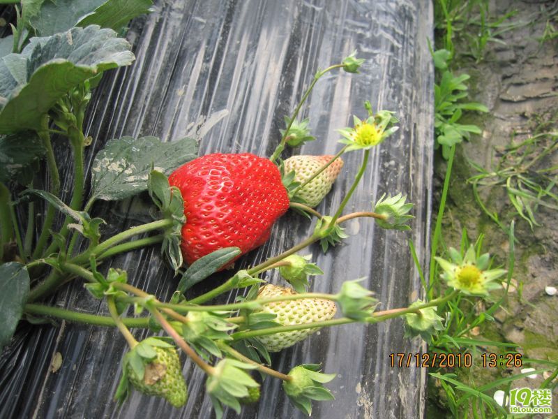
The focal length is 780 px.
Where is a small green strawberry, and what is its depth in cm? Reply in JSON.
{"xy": [292, 315], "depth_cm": 30.3}
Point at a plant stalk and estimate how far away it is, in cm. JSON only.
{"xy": [52, 188], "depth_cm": 32.9}
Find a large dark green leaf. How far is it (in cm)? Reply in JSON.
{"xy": [136, 165], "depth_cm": 33.4}
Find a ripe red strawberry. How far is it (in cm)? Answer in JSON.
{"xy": [229, 202], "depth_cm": 32.0}
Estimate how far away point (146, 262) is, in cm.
34.3
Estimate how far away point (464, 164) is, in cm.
46.4
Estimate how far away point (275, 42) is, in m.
0.405
